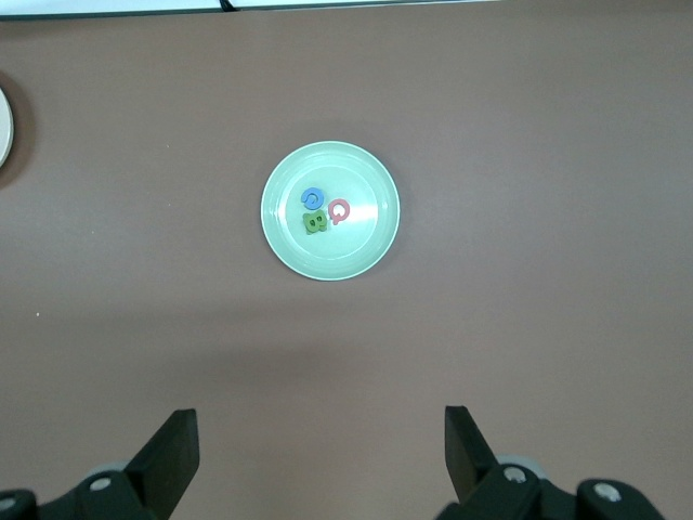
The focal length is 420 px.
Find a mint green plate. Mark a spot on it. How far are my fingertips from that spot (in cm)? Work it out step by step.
Where the fingertips would meet: pixel (321, 414), depth ≈ 16.4 cm
Mint green plate: pixel (342, 170), depth ≈ 61.1 cm
Forward = object depth - fingertip depth = 61.1 - 16.4 = 44.7 cm
Right of the fingertips ≈ 0.1 cm
Down from the fingertips ≈ -19.2 cm
Distance = sqrt(forward^2 + right^2 + down^2) = sqrt(44.7^2 + 0.1^2 + (-19.2)^2) = 48.6 cm
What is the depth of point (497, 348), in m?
0.622
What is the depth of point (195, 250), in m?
0.625
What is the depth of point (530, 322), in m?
0.621
